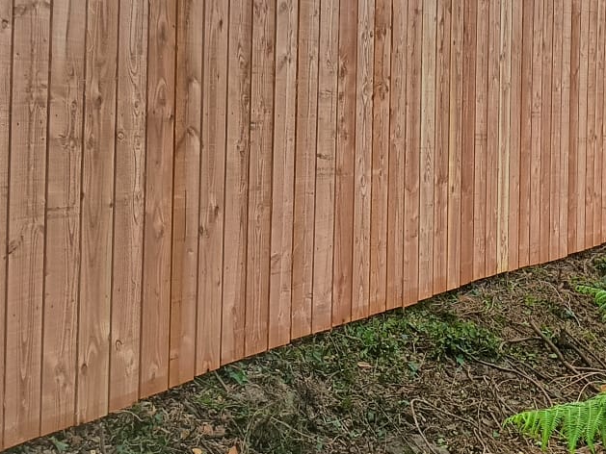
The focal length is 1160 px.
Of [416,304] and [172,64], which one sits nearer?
[172,64]

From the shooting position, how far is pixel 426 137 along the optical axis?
14.8 ft

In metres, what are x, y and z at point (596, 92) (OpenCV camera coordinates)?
(1.51, -0.69, 5.85)

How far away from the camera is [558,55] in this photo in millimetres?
5438

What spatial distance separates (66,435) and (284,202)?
3.52ft

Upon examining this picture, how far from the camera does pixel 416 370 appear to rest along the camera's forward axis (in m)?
4.16

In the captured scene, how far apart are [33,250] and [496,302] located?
2527mm

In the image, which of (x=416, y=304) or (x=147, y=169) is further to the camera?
(x=416, y=304)

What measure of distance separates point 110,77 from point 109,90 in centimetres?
4

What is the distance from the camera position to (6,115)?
2.79 metres

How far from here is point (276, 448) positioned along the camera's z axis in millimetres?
3405

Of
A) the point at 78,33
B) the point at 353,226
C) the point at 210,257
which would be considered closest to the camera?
the point at 78,33

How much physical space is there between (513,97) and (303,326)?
1.75 meters

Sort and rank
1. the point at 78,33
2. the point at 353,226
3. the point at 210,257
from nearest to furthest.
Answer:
the point at 78,33 < the point at 210,257 < the point at 353,226

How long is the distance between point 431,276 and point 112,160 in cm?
189

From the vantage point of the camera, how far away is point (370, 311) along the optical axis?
426 centimetres

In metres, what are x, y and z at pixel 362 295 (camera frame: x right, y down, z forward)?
(0.22, 0.24, 4.21)

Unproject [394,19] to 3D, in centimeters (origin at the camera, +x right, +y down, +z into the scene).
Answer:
(34, -77, 424)

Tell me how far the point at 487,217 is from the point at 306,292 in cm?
133

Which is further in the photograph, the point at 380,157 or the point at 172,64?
the point at 380,157

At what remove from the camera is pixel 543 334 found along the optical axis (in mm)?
4858

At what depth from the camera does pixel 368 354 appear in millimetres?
4075

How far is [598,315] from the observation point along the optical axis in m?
5.27
